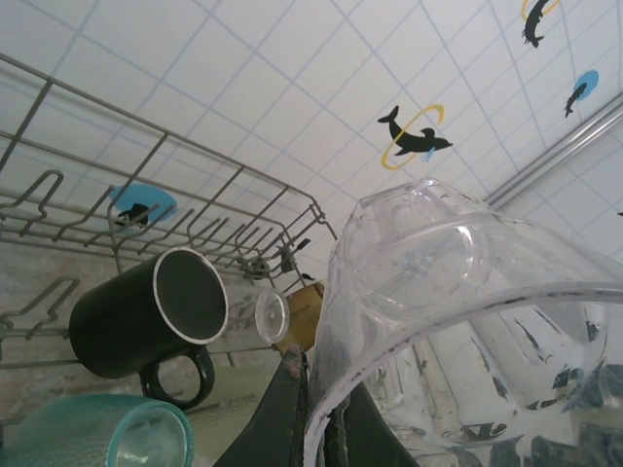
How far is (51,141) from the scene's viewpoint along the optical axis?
1.323 ft

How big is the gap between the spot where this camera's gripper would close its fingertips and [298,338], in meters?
0.37

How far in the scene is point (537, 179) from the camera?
81.4 centimetres

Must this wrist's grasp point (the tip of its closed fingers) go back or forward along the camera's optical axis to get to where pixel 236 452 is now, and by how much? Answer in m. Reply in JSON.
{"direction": "back", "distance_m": 0.043}

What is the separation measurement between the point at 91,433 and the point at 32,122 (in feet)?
1.08

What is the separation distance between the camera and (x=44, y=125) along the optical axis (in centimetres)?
38.9

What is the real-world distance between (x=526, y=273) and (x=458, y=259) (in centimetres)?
1.5

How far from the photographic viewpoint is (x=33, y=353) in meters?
0.31

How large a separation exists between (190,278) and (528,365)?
0.24m

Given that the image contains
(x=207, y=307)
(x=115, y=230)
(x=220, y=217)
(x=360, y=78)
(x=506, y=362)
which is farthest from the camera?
(x=220, y=217)

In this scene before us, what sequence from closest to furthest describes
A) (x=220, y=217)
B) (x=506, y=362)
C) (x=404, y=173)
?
(x=506, y=362), (x=220, y=217), (x=404, y=173)

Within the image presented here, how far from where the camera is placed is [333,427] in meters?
0.07

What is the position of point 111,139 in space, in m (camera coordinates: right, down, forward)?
(-0.225, -0.108, 0.429)

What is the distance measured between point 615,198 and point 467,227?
32.80 inches

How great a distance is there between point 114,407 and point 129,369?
0.261 ft

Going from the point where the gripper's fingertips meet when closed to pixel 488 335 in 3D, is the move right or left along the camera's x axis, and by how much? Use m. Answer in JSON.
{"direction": "right", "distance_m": 0.063}

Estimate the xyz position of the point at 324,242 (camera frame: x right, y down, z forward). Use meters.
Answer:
(0.028, 0.014, 0.747)

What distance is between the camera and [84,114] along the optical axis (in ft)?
1.30

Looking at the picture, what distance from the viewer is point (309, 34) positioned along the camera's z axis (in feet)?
1.40

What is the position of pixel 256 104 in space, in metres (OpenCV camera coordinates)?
(-0.066, -0.160, 0.467)

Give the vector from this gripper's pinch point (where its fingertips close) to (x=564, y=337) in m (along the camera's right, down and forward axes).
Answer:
(0.078, -0.001, 0.023)

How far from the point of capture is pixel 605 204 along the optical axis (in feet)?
2.40

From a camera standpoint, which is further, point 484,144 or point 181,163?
point 484,144

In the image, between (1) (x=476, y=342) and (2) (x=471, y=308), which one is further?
(1) (x=476, y=342)

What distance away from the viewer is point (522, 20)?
1.719 ft

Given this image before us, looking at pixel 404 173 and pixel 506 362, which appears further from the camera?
pixel 404 173

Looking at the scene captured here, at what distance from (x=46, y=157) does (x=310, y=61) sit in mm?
315
